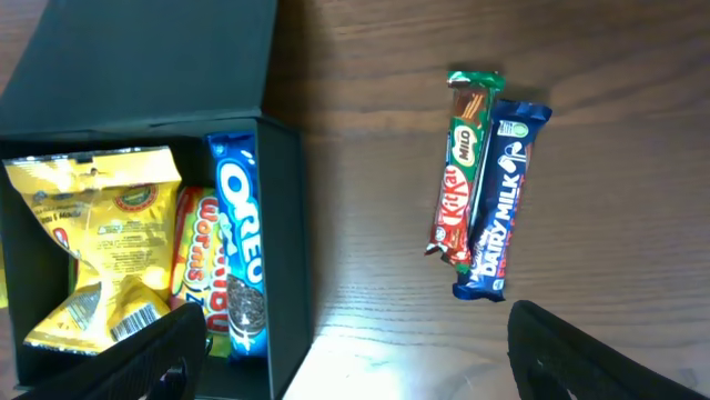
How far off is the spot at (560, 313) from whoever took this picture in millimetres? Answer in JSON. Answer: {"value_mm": 270}
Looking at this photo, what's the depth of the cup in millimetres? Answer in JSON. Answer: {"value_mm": null}
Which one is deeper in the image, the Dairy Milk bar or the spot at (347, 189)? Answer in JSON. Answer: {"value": "spot at (347, 189)"}
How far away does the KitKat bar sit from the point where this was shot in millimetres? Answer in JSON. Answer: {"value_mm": 246}
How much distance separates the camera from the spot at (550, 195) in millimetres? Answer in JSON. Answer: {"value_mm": 264}
